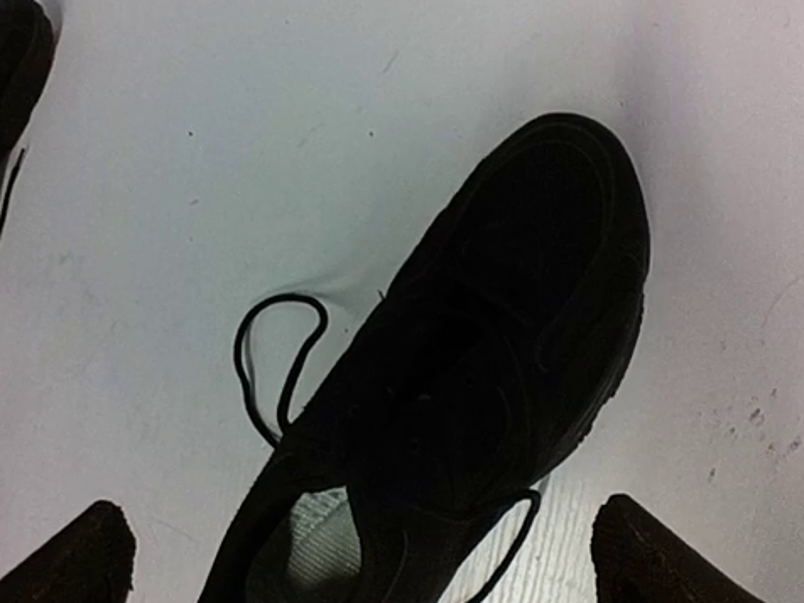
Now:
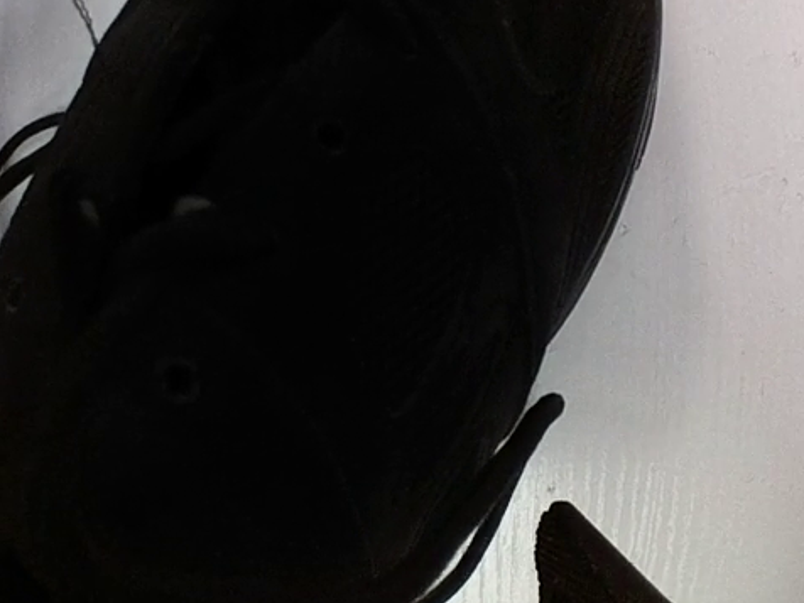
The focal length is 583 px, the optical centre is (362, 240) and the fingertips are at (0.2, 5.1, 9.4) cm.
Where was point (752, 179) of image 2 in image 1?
[680, 411]
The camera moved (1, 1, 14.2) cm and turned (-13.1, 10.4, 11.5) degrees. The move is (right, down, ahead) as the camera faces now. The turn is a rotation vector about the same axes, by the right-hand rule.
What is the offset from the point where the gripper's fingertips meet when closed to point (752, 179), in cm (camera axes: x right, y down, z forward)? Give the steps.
Same point in image 1: (680, 411)
Lens distortion: large, but it has little effect on this depth
With the camera's turn undone = (680, 411) rotated by (13.1, -10.4, -11.5) degrees = (559, 217)
Parallax in x = 559 - 752 = -193 px
Pixels from centre = 559 - 362 = 197 px
Depth = (focal length * move right - pixels from centre * move ahead) / parallax = (583 * 1 - 197 * 14.2) / (-193) = (583 - 2797.4) / (-193) = -2214.4 / (-193) = 11.5 cm
Right of the camera: about 9.1 cm
Down from the camera: about -1.4 cm
From the fingertips = (right, down, depth) - fingertips = (9.1, -1.4, 11.5) - (0.2, 5.1, 9.4) = (8.9, -6.5, 2.1) cm
Would closing now pinch that exact spot? no
